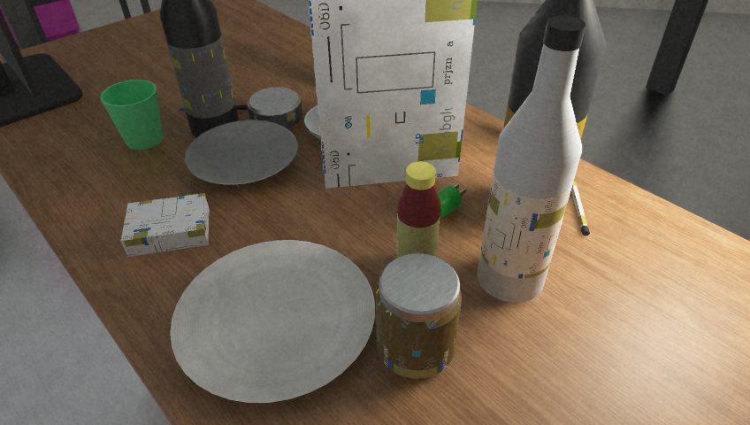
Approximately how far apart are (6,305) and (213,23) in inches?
45.63

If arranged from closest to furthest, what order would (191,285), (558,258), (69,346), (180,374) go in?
(180,374), (191,285), (558,258), (69,346)

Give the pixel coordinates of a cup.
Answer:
[136,116]

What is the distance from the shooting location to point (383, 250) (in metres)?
0.68

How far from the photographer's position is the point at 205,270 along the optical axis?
0.64m

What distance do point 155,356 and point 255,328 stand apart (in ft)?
0.34

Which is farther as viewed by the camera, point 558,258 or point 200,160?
point 200,160

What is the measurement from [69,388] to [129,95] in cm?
81.0

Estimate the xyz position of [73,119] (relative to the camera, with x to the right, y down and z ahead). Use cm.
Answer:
(-49.1, -15.1, 91.2)

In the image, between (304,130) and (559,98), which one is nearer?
(559,98)

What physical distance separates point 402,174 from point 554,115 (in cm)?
31.7

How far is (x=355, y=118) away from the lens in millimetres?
703

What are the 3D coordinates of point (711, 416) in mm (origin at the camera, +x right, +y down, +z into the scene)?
(310, 188, 515)

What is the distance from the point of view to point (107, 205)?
2.458 ft

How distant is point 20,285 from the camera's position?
1535 millimetres

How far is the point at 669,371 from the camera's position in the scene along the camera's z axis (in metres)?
0.55

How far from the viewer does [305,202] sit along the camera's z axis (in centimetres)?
75.0

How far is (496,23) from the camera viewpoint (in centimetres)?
280.6

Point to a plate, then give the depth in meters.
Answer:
(272, 321), 0.597 meters
